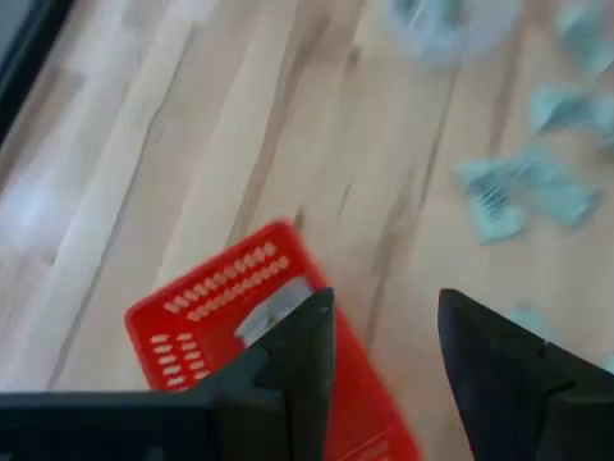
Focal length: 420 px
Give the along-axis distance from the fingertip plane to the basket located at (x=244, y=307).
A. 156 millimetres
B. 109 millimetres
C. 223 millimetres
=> A.
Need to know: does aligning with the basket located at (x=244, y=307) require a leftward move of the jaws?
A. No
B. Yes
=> B.
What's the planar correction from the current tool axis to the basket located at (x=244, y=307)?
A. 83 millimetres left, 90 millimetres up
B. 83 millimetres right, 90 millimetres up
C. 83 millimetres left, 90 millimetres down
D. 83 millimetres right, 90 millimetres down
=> C.
